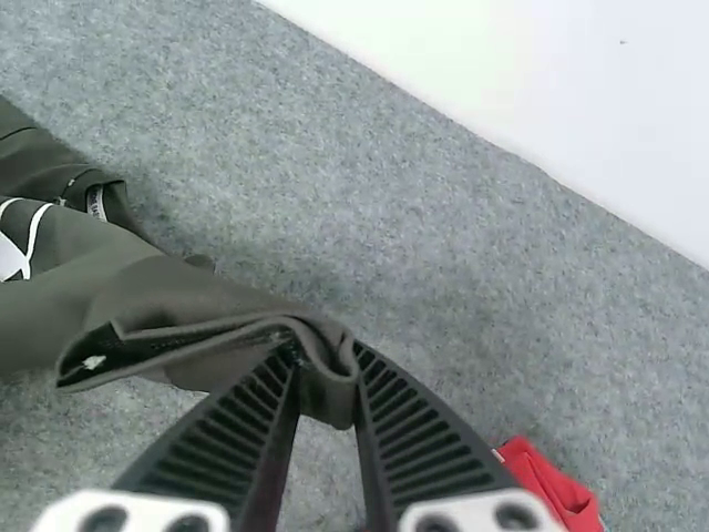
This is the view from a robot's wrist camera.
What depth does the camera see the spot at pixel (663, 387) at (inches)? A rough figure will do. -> The distance between the lens and the spot at pixel (663, 387) is 16 inches.
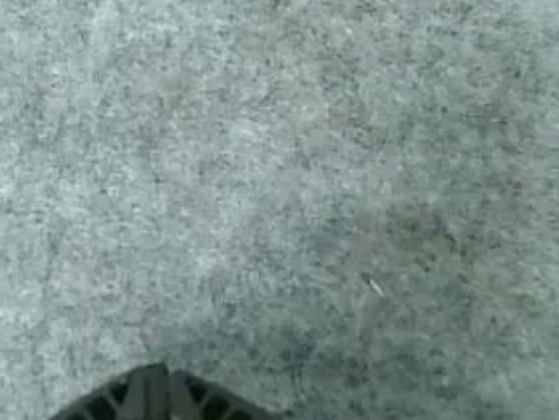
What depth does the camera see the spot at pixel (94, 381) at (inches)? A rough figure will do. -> The distance between the lens and the spot at pixel (94, 381) is 6 inches.
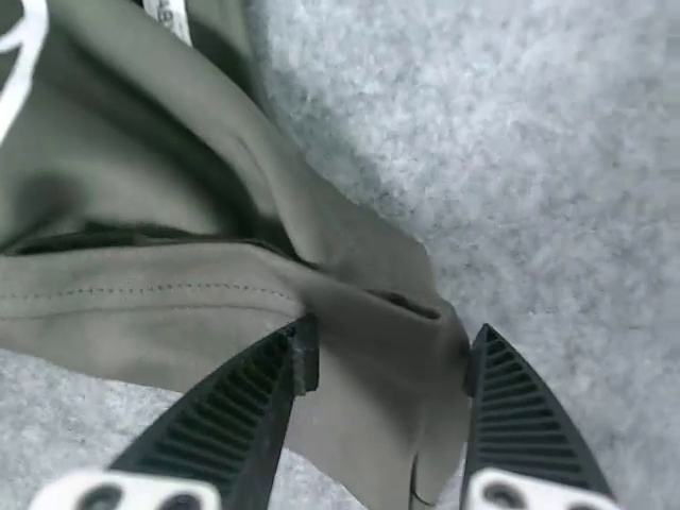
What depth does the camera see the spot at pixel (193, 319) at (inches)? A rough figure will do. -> The distance between the lens and the spot at pixel (193, 319) is 6 inches.
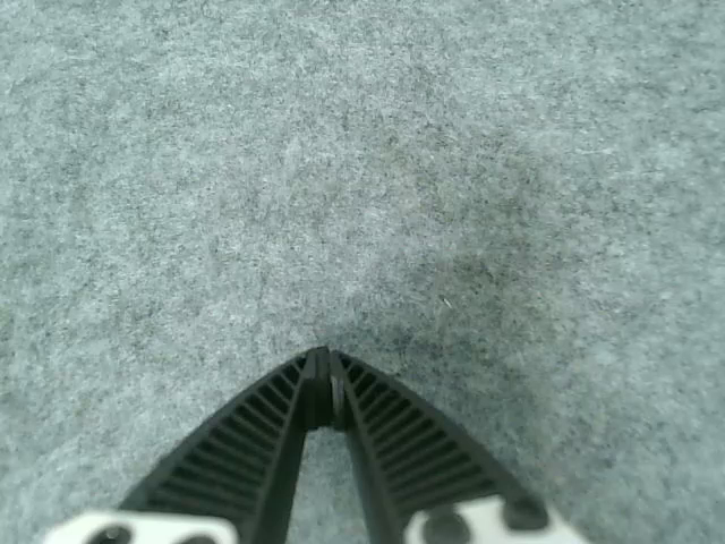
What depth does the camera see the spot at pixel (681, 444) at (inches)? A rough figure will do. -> The distance between the lens and the spot at pixel (681, 444) is 6 inches.
